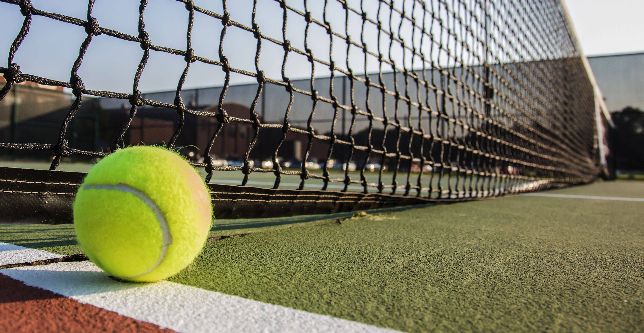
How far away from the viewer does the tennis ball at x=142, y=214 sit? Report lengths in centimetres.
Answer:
24.7
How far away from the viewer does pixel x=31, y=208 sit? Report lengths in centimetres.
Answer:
28.1
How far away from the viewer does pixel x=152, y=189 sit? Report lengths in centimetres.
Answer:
25.2
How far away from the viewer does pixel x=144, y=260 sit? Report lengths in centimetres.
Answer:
24.5
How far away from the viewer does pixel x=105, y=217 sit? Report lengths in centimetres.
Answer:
24.5
